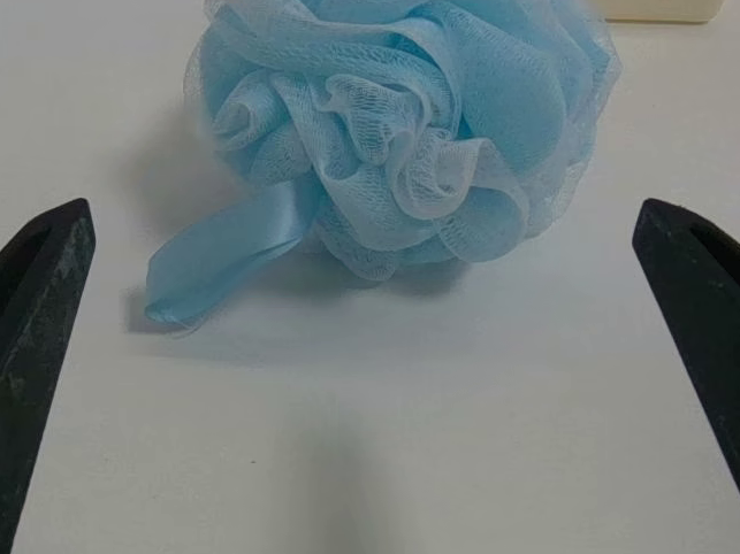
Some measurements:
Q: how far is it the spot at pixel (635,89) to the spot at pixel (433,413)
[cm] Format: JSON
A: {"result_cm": 22.7}
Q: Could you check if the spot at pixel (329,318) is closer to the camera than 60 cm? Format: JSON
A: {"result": true}
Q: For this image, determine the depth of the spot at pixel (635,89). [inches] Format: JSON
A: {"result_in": 14.5}
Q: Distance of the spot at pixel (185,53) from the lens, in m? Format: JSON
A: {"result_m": 0.362}
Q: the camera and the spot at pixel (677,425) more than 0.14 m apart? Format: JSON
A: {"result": true}
